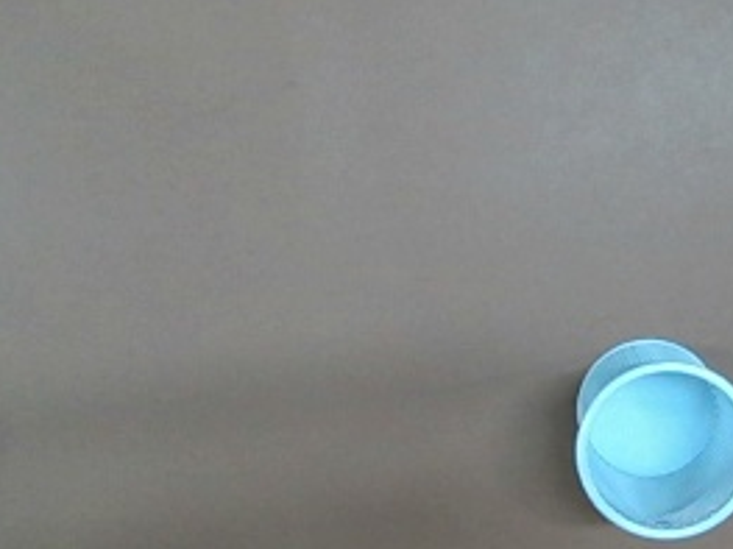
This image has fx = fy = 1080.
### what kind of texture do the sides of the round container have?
a fine mesh

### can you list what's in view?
just a light blue mesh cup on a plain grey-brown surface.

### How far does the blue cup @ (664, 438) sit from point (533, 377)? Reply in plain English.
My estimate is 8.2 cm.

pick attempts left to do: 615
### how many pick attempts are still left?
there are 615 pick attempts left.

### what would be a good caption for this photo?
an empty light blue mesh holder sits in the corner of a bare grey-brown surface.

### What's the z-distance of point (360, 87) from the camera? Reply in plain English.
62.0 cm.

